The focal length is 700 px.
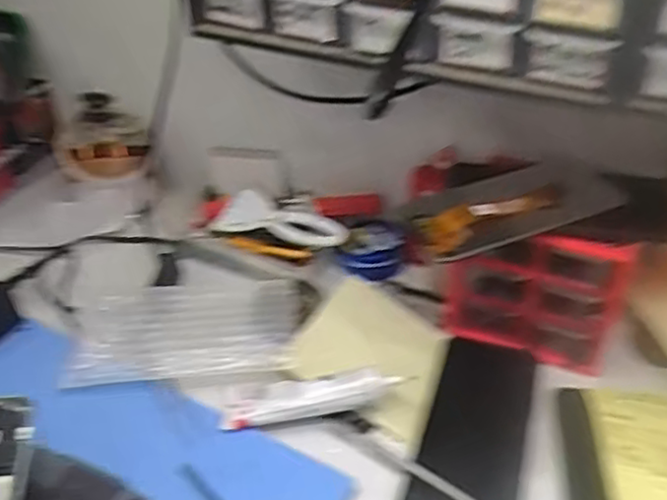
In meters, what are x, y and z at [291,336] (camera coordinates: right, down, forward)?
(-0.032, 0.066, 0.545)

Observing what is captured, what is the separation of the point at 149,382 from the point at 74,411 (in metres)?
0.053

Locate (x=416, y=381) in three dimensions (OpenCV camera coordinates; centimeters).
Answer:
(6.0, 9.5, 50.3)

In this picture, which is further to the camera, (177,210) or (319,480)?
(177,210)

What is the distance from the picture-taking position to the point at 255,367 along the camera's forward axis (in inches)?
21.00

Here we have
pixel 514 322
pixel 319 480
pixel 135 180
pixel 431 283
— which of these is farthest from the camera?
pixel 135 180

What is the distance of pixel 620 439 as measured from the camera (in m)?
0.475

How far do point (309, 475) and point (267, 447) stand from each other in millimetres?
38

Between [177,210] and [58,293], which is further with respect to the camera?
[177,210]

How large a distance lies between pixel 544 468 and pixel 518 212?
176mm

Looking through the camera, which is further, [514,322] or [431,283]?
[431,283]

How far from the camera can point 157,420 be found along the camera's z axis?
49.9cm

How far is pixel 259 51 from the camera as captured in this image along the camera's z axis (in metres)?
0.473

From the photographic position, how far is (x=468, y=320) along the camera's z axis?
57.4 centimetres

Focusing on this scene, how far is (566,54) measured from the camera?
15.42 inches

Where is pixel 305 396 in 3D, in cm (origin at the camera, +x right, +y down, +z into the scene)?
(-1.9, 10.3, 50.0)

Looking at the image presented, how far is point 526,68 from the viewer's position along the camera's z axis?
409 millimetres

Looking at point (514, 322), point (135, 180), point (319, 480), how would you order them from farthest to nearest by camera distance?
point (135, 180) → point (514, 322) → point (319, 480)

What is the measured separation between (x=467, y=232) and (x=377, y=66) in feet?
0.445

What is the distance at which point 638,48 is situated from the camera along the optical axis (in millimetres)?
369

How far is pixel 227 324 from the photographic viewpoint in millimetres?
562

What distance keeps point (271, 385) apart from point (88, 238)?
26.9 cm

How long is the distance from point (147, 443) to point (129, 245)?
0.251m
